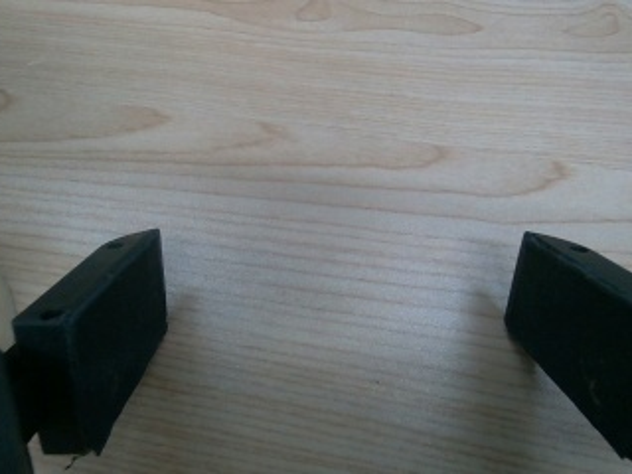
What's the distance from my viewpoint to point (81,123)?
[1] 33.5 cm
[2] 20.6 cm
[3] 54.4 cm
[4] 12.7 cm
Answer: [4]
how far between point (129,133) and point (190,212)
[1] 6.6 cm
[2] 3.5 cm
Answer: [2]
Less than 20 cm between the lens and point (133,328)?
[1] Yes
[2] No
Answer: [1]
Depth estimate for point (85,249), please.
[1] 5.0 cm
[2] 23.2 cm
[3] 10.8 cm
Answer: [3]
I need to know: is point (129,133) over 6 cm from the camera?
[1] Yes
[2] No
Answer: [1]
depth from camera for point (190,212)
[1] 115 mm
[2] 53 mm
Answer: [1]
